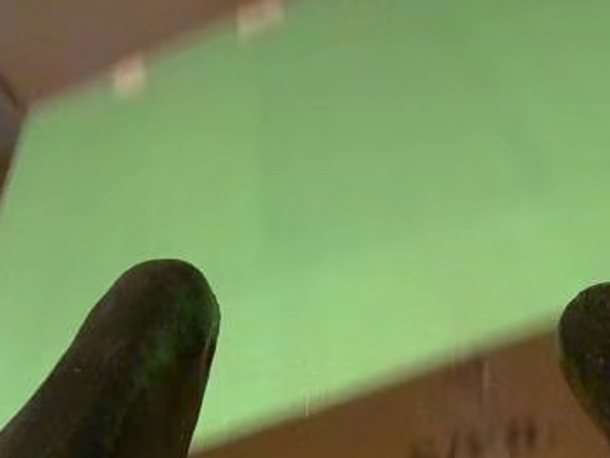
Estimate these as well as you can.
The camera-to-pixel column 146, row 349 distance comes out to 3.0 inches.
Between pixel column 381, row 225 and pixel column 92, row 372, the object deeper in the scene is pixel column 381, row 225.
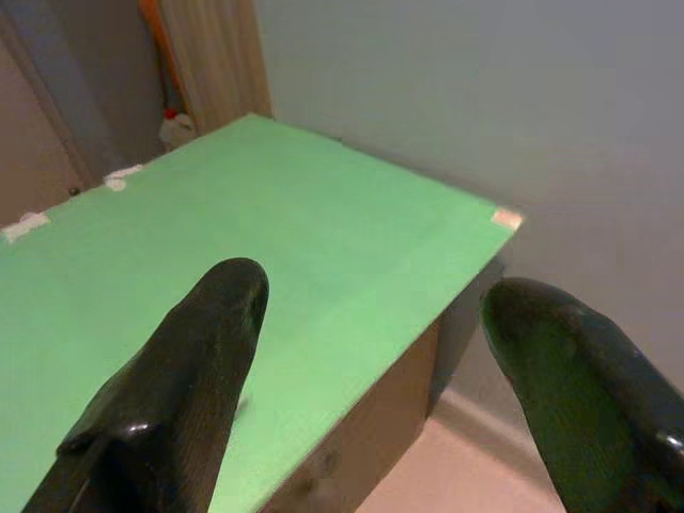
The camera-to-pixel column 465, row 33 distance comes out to 15.9 inches.
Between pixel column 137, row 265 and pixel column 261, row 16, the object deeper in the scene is pixel column 261, row 16.
